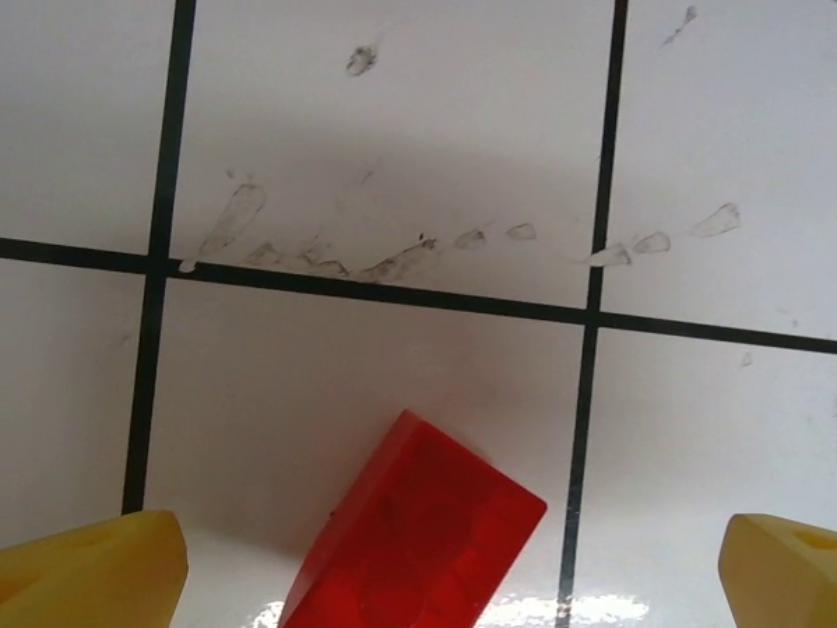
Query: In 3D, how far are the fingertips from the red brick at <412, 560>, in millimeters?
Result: 16mm.
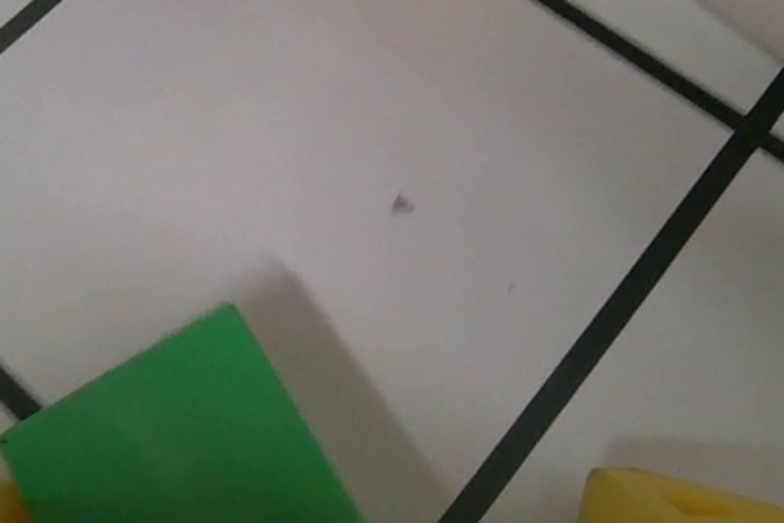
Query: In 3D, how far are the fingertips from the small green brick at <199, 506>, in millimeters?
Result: 17mm.
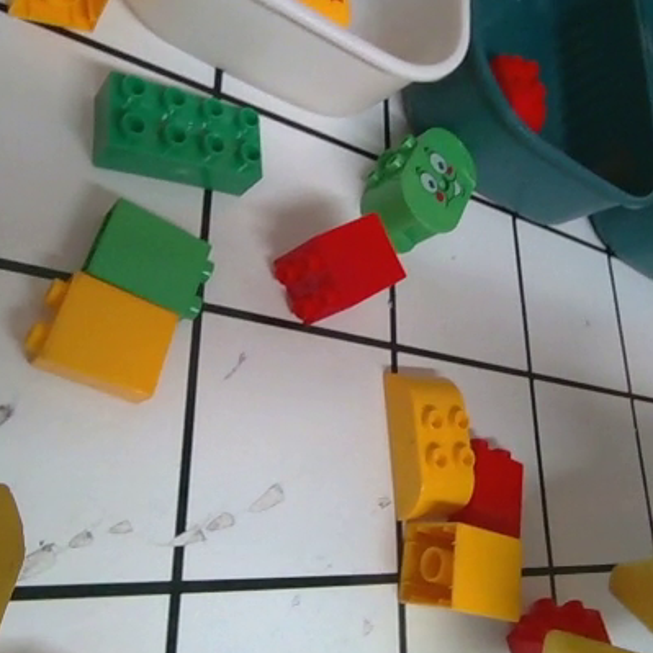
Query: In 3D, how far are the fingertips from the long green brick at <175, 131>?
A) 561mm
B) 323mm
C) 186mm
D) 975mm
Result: C
